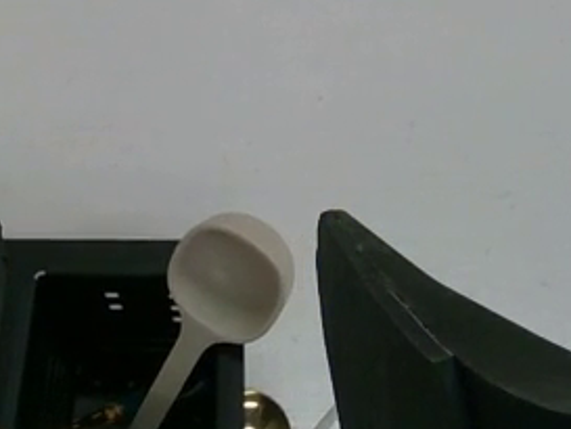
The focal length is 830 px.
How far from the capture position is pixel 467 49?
0.57 meters

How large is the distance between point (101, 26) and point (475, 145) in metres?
0.27

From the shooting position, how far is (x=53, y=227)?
1.605 ft

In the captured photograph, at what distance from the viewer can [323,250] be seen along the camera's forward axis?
14.3cm

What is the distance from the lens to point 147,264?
33.6 centimetres

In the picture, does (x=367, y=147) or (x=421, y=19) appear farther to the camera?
(x=421, y=19)

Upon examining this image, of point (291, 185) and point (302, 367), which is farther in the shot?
point (291, 185)

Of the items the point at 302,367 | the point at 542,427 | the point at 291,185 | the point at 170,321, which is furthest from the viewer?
the point at 291,185

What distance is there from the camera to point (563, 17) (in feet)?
1.93

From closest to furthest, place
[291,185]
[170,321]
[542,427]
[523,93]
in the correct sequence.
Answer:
[542,427] → [170,321] → [291,185] → [523,93]

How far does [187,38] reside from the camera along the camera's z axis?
566 mm

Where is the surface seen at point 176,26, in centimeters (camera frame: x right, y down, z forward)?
(-7.7, -13.3, 57.1)

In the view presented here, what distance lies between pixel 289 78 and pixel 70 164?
156 millimetres

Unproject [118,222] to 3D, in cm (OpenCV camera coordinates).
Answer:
(-10.1, 0.5, 49.3)

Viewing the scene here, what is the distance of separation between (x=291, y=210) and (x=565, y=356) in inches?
16.36

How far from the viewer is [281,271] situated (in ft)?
0.97

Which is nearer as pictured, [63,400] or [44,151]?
[63,400]

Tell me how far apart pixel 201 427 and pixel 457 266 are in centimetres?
21.0

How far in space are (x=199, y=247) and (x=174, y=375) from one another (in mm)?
58

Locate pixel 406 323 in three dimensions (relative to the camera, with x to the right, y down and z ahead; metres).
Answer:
(0.013, 0.012, 0.095)

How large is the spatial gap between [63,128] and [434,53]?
0.25 meters

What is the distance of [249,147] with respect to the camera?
52.3 centimetres

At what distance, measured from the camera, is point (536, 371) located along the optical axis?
82 mm
